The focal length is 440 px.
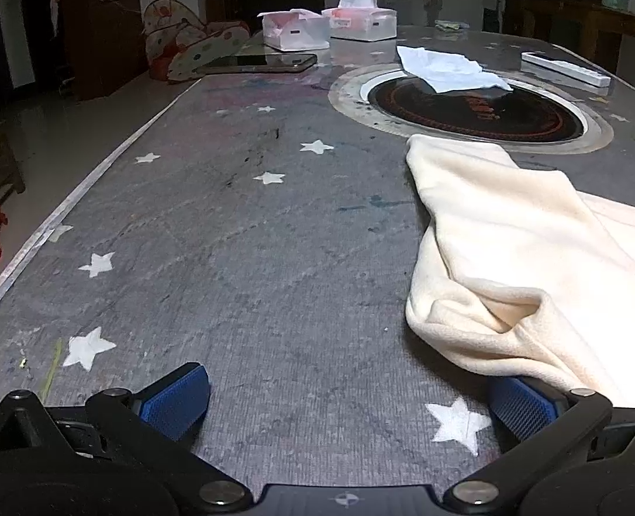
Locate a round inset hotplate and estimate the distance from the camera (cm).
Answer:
(469, 115), 39.2 cm

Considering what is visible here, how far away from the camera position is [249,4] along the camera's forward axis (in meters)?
4.05

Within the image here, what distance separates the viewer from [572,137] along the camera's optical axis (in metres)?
0.35

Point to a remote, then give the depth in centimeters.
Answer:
(566, 65), 55.2 centimeters

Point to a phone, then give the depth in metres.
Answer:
(259, 63), 0.551 metres

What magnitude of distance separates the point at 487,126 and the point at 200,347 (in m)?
0.33

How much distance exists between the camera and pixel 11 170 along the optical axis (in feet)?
5.80

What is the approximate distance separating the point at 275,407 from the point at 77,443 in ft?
0.25

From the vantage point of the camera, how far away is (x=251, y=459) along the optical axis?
131 millimetres

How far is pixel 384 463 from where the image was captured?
12.8 centimetres

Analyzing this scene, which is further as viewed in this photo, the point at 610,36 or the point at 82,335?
the point at 610,36

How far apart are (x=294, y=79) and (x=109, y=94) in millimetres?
3323

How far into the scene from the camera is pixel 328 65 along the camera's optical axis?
552 mm

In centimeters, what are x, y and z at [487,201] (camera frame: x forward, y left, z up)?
(21.8, -9.0, 3.1)

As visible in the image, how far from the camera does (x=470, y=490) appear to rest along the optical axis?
0.06 metres

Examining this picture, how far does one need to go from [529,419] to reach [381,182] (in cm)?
19.5

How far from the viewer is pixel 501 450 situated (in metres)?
0.13

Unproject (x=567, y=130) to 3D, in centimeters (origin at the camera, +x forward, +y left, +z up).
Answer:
(36.3, -24.3, 12.8)

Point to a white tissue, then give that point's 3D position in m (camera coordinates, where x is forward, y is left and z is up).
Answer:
(446, 68), at (0.513, -0.165, 0.249)

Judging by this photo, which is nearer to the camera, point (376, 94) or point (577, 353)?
point (577, 353)

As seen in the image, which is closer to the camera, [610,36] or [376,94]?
[376,94]

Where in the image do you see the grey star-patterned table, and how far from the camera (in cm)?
(259, 261), 21.5 cm

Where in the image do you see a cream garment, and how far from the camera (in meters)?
(609, 279), 0.155 meters
